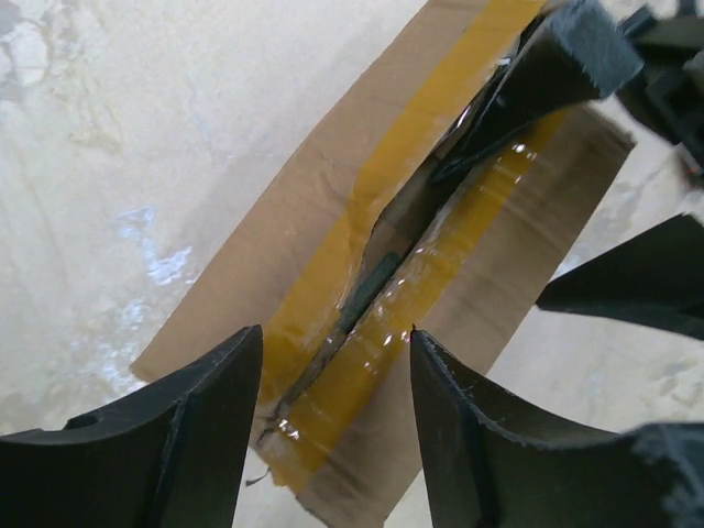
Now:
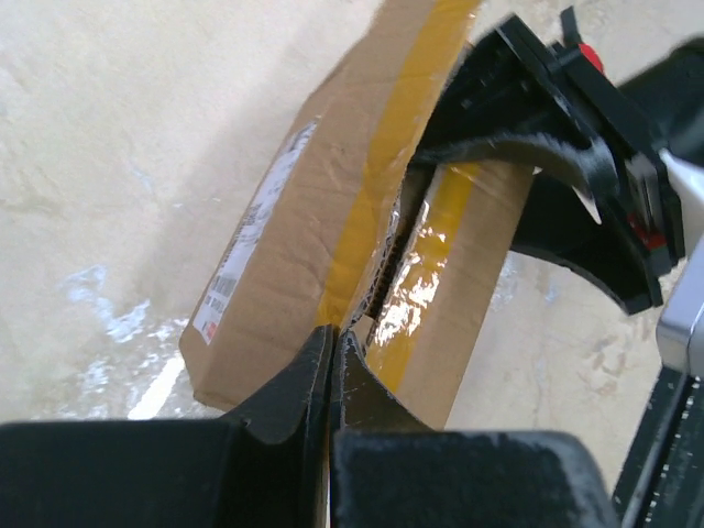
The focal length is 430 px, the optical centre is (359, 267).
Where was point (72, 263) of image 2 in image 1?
[124, 201]
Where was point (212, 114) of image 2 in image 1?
[276, 69]
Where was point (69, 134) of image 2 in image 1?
[138, 77]
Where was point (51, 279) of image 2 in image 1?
[104, 215]
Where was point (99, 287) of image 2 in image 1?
[146, 228]
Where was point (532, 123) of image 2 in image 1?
moved
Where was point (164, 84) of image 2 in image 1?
[233, 34]
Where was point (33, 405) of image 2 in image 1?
[74, 331]
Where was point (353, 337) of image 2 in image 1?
moved
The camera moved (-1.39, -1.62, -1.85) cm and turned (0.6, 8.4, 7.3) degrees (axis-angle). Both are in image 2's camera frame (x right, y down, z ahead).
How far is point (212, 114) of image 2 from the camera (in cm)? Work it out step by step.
Same point in image 1: (276, 69)
Lens distortion: small
With the camera's turn undone = (276, 69) rotated by (-0.6, -8.4, -7.3) degrees = (183, 82)
Shift in y = 82 - 114 = -32 px
Pixels from centre = 82 - 267 = -185 px
Depth = (focal length * move down - pixels from centre * move ahead) / shift = (430 * (-1.62) - (-185) * (-1.85)) / (-32) = (-696.6 - 342.25) / (-32) = -1038.85 / (-32) = 32.5 cm
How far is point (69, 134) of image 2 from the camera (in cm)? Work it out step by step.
Same point in image 1: (138, 77)
Lens distortion: small
With the camera's turn undone = (138, 77) rotated by (-0.6, -8.4, -7.3) degrees = (27, 101)
Shift in x = 27 - 69 = -42 px
Pixels from centre = 27 - 359 = -332 px
Depth = (focal length * move right - pixels from centre * move ahead) / shift = (430 * (-1.39) - (-332) * (-1.85)) / (-42) = (-597.7 - 614.2) / (-42) = -1211.9 / (-42) = 28.9 cm
